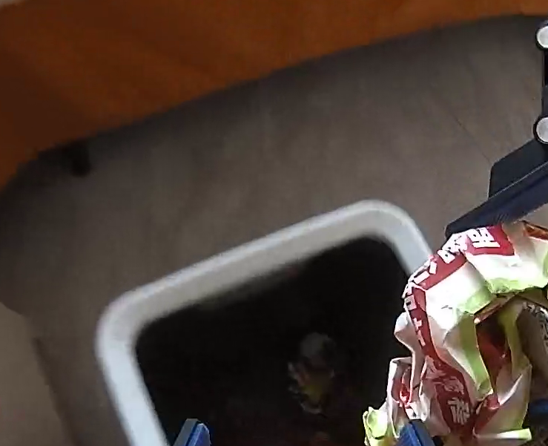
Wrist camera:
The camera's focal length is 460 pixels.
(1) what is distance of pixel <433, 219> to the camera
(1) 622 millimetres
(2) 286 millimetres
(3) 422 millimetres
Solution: 1
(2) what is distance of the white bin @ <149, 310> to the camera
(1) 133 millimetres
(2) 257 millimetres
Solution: 2
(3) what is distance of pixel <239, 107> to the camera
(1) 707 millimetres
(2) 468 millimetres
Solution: 1
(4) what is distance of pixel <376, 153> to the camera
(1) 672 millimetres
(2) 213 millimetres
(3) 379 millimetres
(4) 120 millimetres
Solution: 1
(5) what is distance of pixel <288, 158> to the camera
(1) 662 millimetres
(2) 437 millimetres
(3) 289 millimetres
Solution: 1
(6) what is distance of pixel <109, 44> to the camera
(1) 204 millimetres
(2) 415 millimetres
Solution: 2
